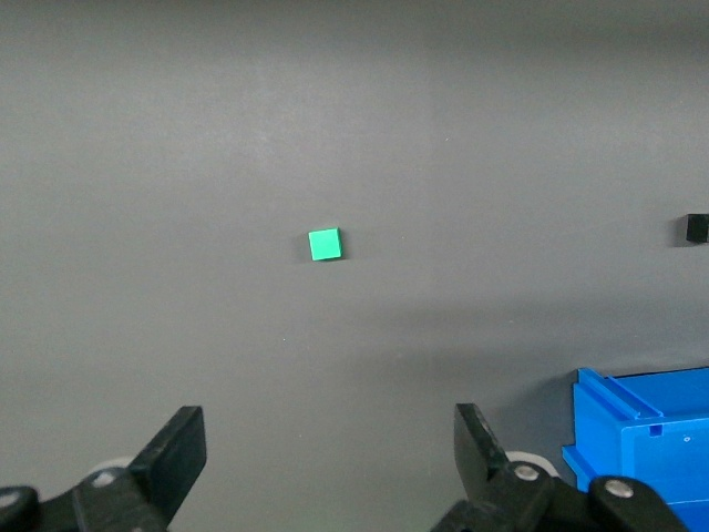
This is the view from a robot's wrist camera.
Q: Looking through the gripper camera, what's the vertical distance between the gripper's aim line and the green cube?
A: Up by 5.9 centimetres.
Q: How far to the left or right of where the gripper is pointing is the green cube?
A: Left by 3.1 centimetres.
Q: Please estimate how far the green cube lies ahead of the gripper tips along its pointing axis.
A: 39.6 centimetres.
